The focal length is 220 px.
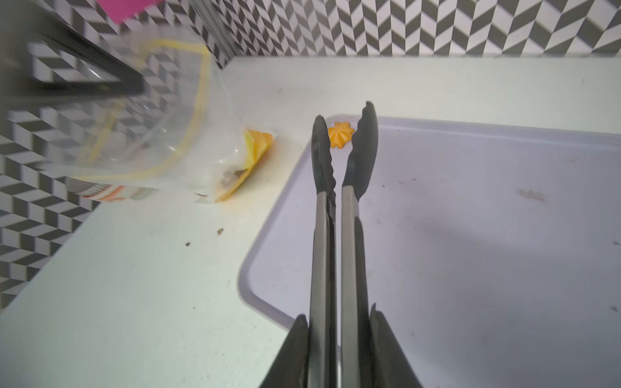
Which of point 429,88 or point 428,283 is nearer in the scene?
point 428,283

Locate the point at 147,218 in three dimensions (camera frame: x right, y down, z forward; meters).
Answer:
(-0.290, 0.030, 0.364)

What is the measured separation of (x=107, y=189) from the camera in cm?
36.5

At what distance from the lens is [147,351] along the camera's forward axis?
25.1 cm

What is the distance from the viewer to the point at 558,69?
290 millimetres

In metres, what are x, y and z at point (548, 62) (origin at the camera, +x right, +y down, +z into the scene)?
(0.317, -0.179, 0.301)

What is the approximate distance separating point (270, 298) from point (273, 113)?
30.9 centimetres

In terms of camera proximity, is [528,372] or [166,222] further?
[166,222]

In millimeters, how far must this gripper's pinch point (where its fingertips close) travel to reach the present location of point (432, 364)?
137

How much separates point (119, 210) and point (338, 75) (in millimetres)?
472

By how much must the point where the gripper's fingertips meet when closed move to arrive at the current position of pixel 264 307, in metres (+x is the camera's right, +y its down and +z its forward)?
(-0.060, 0.058, 0.138)

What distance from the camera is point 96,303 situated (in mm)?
308

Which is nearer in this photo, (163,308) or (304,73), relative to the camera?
(163,308)

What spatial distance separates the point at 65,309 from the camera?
321 millimetres

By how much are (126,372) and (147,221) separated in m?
0.200

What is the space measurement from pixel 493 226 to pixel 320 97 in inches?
12.59

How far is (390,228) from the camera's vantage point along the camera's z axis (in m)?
0.235

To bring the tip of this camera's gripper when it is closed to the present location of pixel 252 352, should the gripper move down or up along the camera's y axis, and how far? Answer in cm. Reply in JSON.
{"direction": "down", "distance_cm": 9.2}

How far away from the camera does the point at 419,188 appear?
249mm

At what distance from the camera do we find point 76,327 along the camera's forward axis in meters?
0.298

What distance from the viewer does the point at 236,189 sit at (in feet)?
1.090

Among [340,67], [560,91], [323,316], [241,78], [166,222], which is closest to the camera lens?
[323,316]

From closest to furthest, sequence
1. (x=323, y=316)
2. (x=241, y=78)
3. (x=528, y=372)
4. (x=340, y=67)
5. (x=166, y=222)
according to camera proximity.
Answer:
(x=323, y=316), (x=528, y=372), (x=166, y=222), (x=340, y=67), (x=241, y=78)

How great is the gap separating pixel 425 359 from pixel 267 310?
0.495 ft

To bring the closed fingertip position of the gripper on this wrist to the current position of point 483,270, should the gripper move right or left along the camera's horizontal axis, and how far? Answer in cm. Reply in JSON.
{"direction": "right", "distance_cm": 14.5}

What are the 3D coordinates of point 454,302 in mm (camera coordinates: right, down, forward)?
(116, 83, 188)

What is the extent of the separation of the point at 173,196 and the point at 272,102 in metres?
0.245
